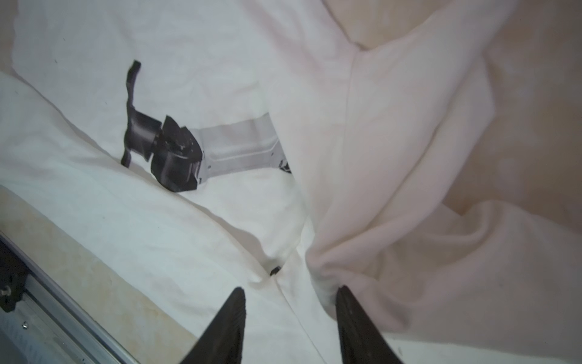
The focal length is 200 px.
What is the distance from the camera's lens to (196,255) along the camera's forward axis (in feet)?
0.64

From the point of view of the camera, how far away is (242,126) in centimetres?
17.2

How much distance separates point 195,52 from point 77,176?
0.646ft

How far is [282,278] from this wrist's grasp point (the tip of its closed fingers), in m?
0.08

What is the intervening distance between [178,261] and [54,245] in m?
0.19

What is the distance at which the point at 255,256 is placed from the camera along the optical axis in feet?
0.58

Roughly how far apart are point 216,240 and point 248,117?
0.347 ft

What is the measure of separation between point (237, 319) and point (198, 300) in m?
0.15

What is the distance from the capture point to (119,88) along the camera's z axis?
0.679 ft

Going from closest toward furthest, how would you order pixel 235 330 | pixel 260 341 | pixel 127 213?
pixel 235 330
pixel 260 341
pixel 127 213

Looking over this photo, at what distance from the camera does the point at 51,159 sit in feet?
0.80

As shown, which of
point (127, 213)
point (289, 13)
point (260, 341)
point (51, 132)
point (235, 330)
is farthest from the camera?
point (51, 132)

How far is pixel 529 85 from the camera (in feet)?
0.40

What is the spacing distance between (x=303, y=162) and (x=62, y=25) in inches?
12.08

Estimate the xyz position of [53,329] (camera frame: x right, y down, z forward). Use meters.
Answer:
(-0.309, 0.181, 0.266)

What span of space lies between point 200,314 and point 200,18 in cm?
25.5

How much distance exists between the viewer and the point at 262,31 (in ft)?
0.49

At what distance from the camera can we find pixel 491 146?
0.13 meters

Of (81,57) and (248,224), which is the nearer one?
(248,224)

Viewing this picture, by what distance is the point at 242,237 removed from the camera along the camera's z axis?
181 mm

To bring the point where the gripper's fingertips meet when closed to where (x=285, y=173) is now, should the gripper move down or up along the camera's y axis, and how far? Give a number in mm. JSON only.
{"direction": "up", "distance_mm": 56}

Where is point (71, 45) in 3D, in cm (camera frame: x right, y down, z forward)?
(-23.6, -13.8, 22.1)

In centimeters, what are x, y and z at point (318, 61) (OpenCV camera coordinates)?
(2.1, -7.8, 14.2)

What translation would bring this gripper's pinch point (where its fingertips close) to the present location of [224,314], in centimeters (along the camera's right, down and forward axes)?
(-2.3, -0.4, -1.9)

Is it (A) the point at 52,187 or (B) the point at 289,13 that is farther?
(A) the point at 52,187

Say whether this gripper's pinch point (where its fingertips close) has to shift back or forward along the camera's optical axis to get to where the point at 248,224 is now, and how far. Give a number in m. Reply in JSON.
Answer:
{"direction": "forward", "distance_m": 0.083}

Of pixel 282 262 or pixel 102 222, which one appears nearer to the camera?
pixel 282 262
